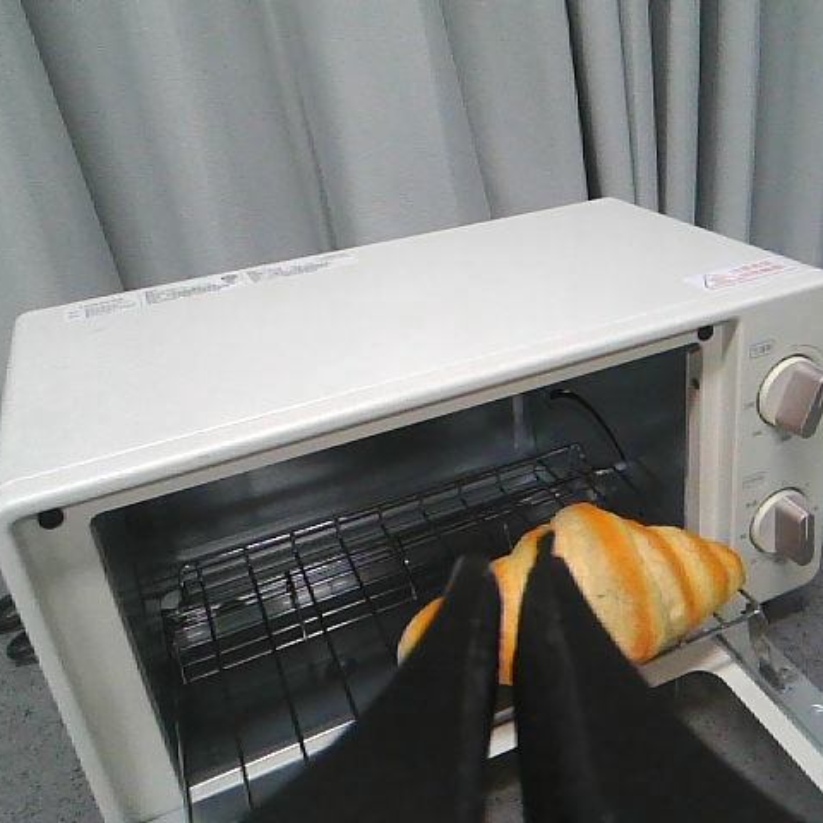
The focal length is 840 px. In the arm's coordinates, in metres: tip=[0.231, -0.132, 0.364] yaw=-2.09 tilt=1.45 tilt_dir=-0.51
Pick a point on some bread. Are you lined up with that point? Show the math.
Bread: pixel (652, 582)
Where the gripper would land if lowered straight down: below the picture
Offset right in the picture ≈ 0.051 m
Offset up in the picture ≈ 0.177 m
Picture right, in the arm's axes = (cos(yaw), sin(yaw)) = (cos(-2.09), sin(-2.09)) = (-0.496, -0.868)
Picture up, in the arm's axes = (-sin(yaw), cos(yaw)) = (0.868, -0.496)
Move = offset right × picture right + offset up × picture up = 0.051 × (-0.496, -0.868) + 0.177 × (0.868, -0.496) = (0.128, -0.132) m
Goal = tip + move = (0.231, -0.132) + (0.128, -0.132) = (0.359, -0.264) m
Distance to move = √(0.128² + (-0.132)²) = 0.184 m
Lined up (within 0.02 m)? 0.184 ≥ 0.02, so no
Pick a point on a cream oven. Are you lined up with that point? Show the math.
Cream oven: pixel (252, 462)
Where the gripper would land if lowered straight down: below the picture
Offset right in the picture ≈ -0.092 m
Offset up in the picture ≈ 0.163 m
Picture right, in the arm's axes = (cos(yaw), sin(yaw)) = (cos(-2.09), sin(-2.09)) = (-0.496, -0.868)
Picture up, in the arm's axes = (-sin(yaw), cos(yaw)) = (0.868, -0.496)
Move = offset right × picture right + offset up × picture up = -0.092 × (-0.496, -0.868) + 0.163 × (0.868, -0.496) = (0.187, -0.001) m
Goal = tip + move = (0.231, -0.132) + (0.187, -0.001) = (0.418, -0.133) m
Distance to move = √(0.187² + (-0.001)²) = 0.187 m
Lined up (within 0.02 m)? 0.187 ≥ 0.02, so no
